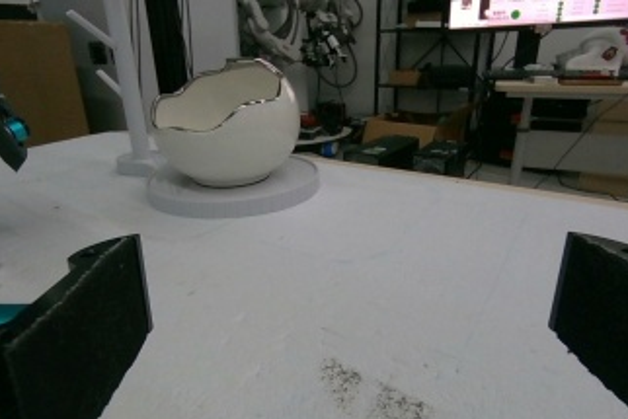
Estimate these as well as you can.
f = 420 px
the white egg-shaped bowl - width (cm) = 11.9
